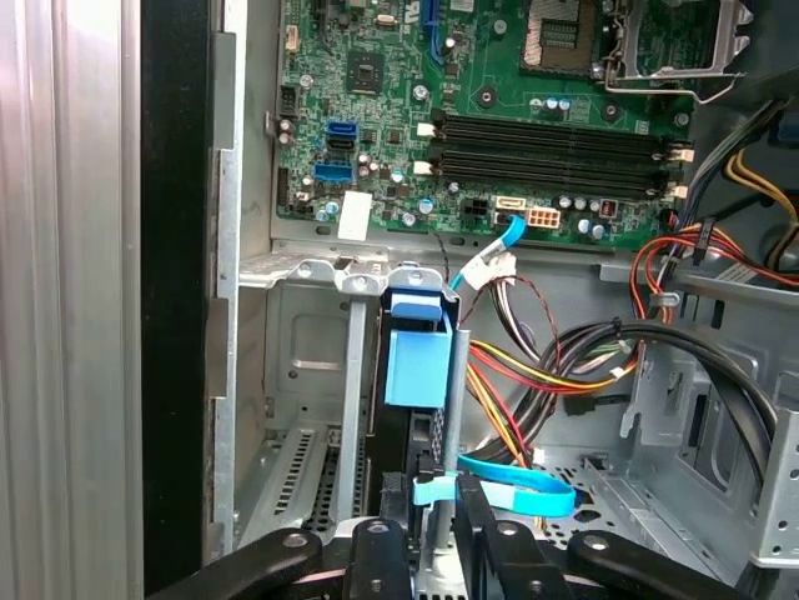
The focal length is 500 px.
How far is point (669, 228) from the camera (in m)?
0.304
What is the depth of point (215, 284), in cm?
15.1
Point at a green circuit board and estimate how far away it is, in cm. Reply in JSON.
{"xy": [378, 38], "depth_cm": 28.1}
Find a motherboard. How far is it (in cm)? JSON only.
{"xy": [433, 115], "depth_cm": 26.8}
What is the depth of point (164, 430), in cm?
15.2
